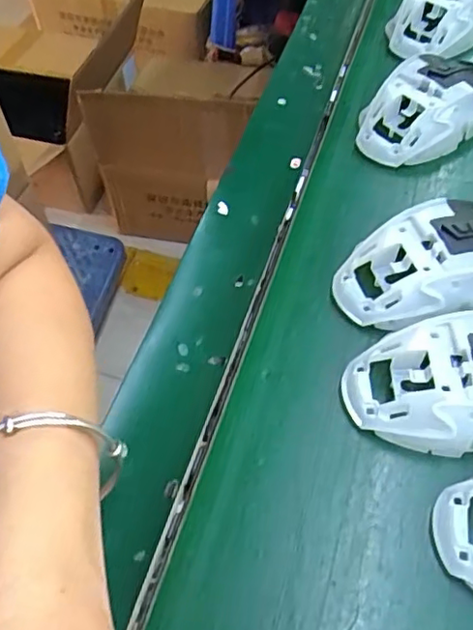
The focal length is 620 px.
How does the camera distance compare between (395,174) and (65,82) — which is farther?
(65,82)

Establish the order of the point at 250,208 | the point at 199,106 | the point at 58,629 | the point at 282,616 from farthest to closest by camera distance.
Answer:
the point at 199,106
the point at 250,208
the point at 282,616
the point at 58,629

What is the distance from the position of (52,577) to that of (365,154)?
32.3 centimetres

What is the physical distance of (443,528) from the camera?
28.0 centimetres

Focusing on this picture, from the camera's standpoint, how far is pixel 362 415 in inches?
12.15

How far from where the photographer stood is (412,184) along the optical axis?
40.3 cm

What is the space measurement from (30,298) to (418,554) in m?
0.21

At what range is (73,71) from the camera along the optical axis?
1.22m

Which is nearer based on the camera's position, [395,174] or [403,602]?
[403,602]

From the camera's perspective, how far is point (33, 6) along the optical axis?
1.48 m

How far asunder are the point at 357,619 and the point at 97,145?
99.8 cm

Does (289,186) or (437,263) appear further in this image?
(289,186)

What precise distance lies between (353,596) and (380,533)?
0.03 metres

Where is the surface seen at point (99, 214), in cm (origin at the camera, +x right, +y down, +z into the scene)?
(-28.5, -21.0, 126.1)

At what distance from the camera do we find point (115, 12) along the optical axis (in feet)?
4.57

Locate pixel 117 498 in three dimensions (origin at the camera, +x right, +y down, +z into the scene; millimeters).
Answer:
(-55, 84, 290)

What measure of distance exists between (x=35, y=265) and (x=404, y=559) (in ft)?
0.71

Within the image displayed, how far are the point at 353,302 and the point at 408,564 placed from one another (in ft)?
0.43

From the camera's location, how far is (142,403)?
31.6cm

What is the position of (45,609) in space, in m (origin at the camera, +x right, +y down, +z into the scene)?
(-0.053, 0.082, 0.178)

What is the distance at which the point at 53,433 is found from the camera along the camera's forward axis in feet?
0.77

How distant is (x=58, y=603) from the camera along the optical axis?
18.2 cm

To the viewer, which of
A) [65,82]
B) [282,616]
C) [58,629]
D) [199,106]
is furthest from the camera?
[65,82]
